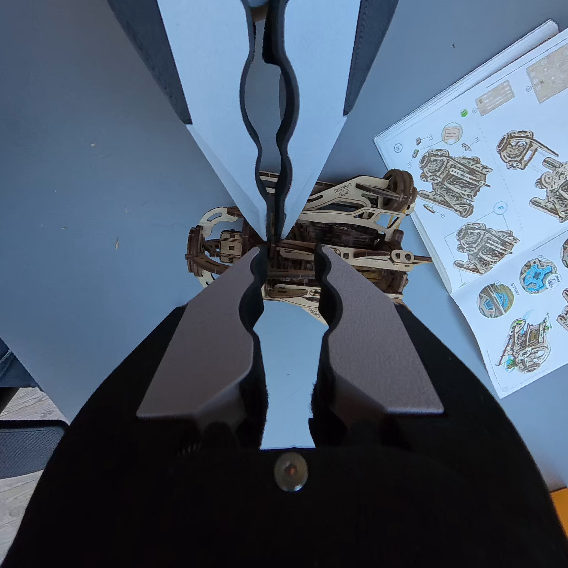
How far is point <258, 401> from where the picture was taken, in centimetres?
8.0
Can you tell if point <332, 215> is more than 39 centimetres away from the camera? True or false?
False.
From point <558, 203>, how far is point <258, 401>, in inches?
11.2
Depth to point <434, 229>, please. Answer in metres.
0.227
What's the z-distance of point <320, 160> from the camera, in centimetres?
11.7
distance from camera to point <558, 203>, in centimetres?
21.8
